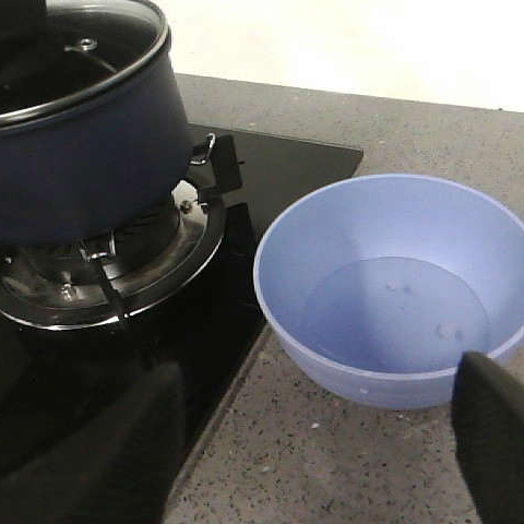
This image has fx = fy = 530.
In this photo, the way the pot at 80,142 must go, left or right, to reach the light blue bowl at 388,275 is right.
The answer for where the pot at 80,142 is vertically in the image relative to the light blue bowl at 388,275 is up.
